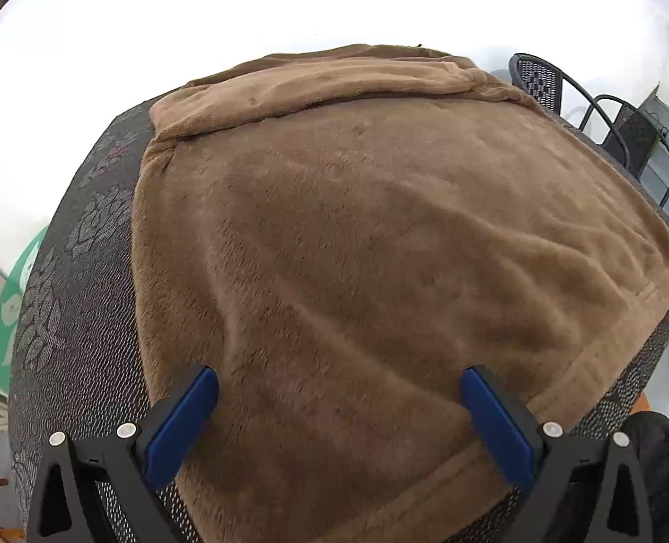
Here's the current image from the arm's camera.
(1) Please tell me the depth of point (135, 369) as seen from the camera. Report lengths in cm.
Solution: Roughly 11.6 centimeters
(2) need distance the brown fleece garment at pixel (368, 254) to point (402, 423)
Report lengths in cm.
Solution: Roughly 7.6 centimeters
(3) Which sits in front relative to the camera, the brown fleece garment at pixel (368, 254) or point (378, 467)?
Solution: Point (378, 467)
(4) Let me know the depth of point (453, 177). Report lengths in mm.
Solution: Roughly 170 millimeters
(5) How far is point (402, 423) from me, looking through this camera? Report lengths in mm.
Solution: Roughly 89 millimeters
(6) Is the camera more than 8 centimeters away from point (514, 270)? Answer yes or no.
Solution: Yes
